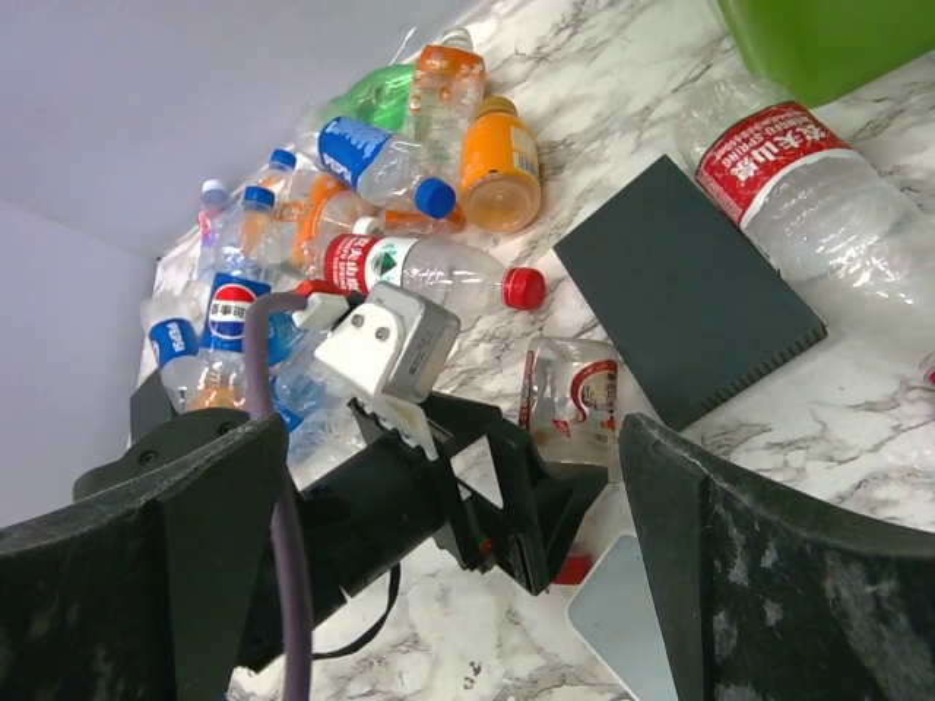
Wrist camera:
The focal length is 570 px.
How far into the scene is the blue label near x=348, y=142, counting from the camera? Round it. 52 cm, roughly.
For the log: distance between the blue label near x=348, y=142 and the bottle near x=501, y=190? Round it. approx 17 cm
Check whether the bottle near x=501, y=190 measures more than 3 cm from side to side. yep
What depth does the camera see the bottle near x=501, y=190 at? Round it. Maybe 44 cm.
